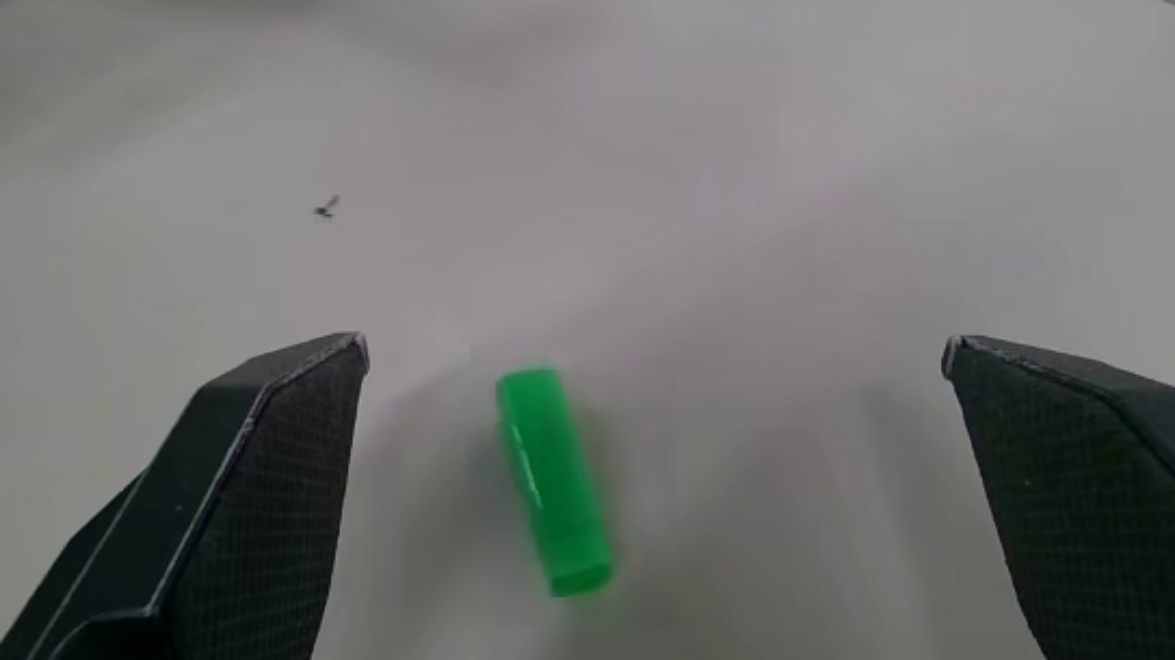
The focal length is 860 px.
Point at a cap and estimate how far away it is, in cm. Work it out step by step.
Location: (552, 481)
Endpoints: (521, 371), (587, 591)
Span in the image = sqrt((587 - 521)^2 + (591 - 371)^2) = 230 px
Actual span: about 3.5 cm
Depth = focal length * actual span / span in the image = 860 * 3.5 / 230 = 13.1 cm
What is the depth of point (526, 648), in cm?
11.2
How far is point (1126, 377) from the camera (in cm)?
7.8
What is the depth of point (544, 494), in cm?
12.2
